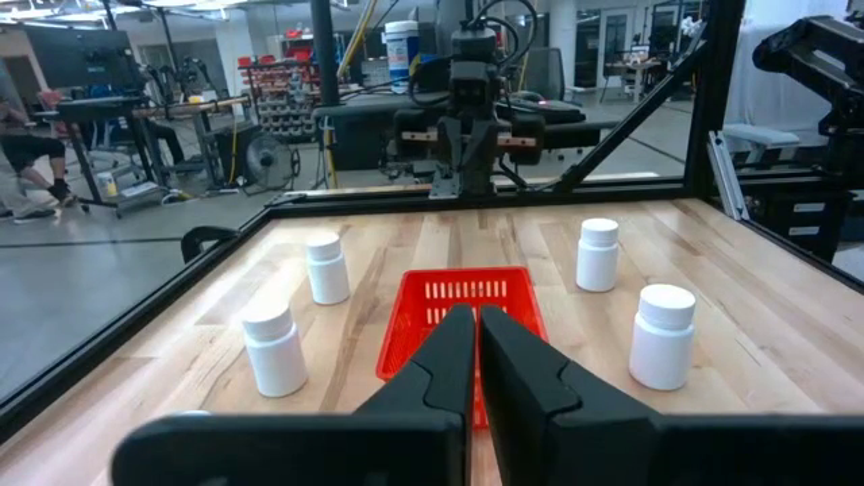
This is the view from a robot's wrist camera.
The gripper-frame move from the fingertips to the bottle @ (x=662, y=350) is thirteen centimetres to the right, nine centimetres down and thirteen centimetres forward.
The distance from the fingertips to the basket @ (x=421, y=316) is twenty-four centimetres.
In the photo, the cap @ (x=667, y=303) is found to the right of the gripper.
